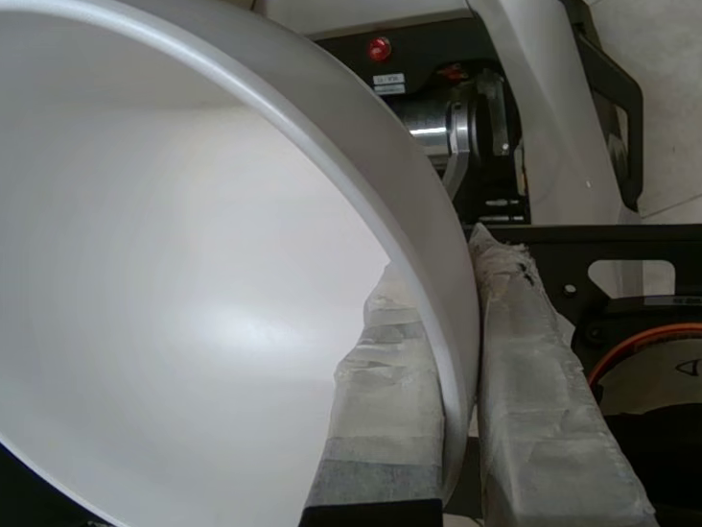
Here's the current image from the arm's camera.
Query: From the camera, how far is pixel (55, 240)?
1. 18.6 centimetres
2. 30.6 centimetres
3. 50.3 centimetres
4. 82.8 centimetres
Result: 1.
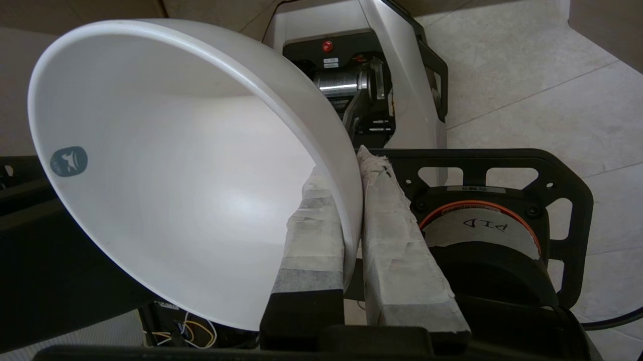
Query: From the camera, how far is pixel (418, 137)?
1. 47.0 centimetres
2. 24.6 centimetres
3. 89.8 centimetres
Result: 3.
